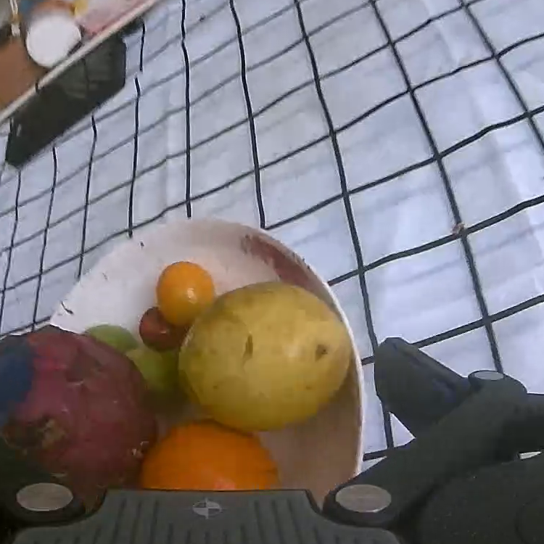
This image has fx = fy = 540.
Compared to 3.1 centimeters, is the round yellow-brown fruit @ (267, 356) wider?
Answer:
Yes
Of the small orange fruit @ (206, 454) and the red fruit @ (158, 333), which is a longer way from the camera? Answer in a sentence.
Answer:
The red fruit sits farther back.
Distance of the round yellow-brown fruit @ (267, 356) from the lens? Answer in a sentence.
Answer:
The camera is 16.5 centimeters from the round yellow-brown fruit @ (267, 356).
